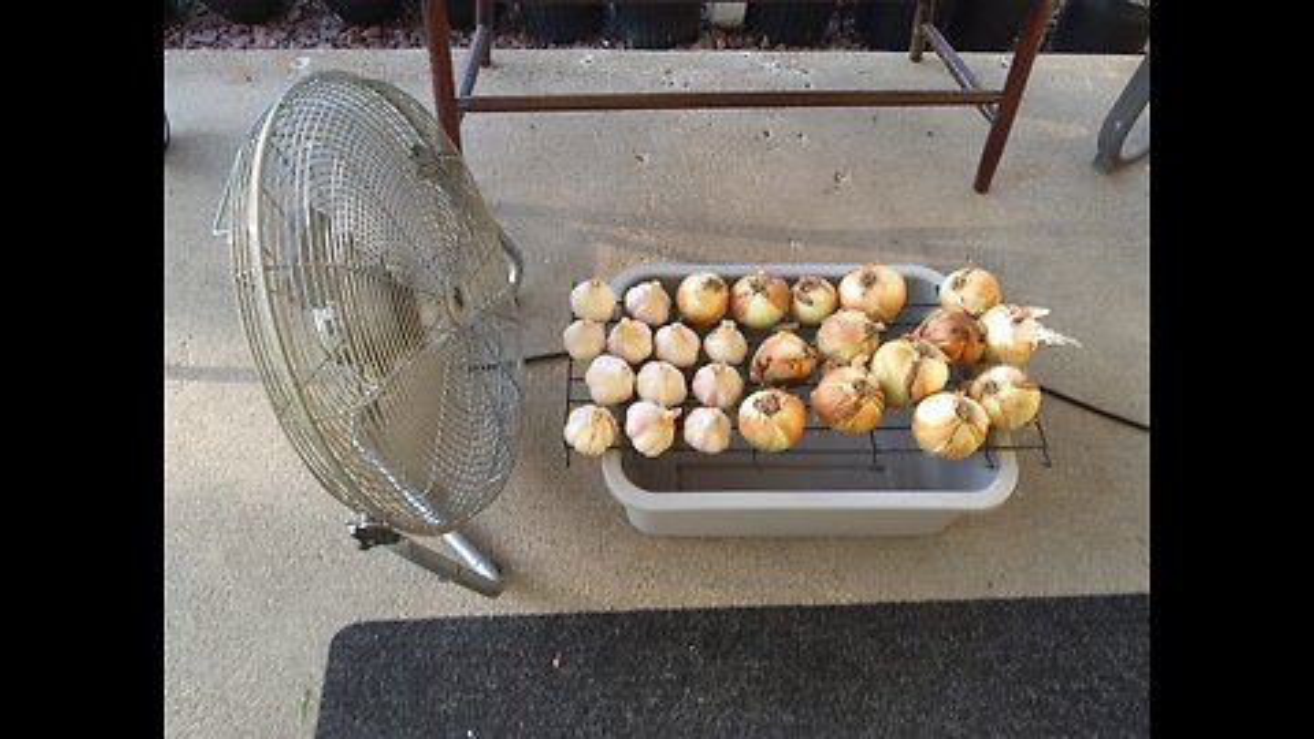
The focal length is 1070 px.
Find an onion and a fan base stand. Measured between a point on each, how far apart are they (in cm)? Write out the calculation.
Onion: at (1016, 332), depth ≈ 127.1 cm
Fan base stand: at (436, 562), depth ≈ 118.6 cm
Gap in the image plane ≈ 72.0 cm
Depth gap = 127.1 - 118.6 = 8.5 cm
Total distance = √(gap in the image plane² + depth gap²) = √(72.0² + 8.5²) = 72.5 cm
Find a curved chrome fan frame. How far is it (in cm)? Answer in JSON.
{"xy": [381, 313], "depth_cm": 96.1}
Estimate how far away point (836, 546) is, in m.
1.357
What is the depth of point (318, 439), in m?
0.861
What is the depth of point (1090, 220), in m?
1.798
